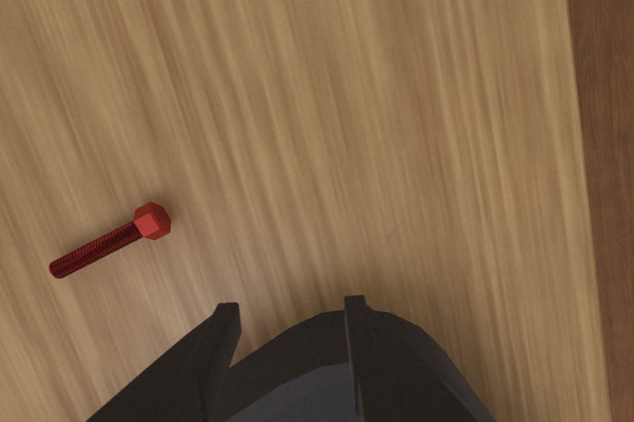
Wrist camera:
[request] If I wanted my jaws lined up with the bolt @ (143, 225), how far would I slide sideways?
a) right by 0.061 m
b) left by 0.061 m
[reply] b
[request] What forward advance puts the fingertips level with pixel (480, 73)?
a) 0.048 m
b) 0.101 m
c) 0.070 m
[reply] c
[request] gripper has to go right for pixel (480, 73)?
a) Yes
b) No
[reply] a
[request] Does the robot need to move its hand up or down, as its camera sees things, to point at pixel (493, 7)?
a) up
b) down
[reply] a
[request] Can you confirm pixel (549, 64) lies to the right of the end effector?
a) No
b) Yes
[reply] b
